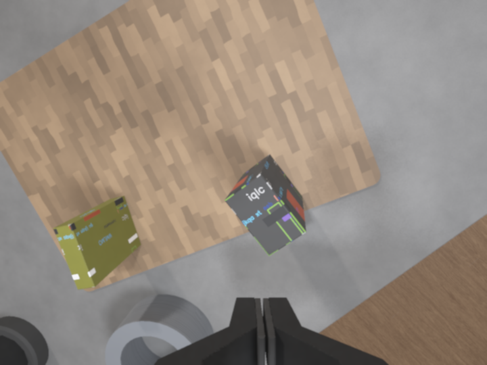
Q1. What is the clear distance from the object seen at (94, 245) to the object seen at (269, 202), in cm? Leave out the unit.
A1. 13.6

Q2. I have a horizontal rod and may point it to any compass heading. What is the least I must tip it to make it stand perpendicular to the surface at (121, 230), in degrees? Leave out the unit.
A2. 0

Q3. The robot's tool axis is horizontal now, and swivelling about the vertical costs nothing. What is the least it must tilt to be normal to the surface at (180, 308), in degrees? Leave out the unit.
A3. 0

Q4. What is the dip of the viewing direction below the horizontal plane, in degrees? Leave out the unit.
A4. 74

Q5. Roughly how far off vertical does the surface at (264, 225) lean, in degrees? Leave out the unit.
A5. 90

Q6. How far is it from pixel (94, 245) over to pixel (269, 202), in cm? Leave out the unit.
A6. 17.0

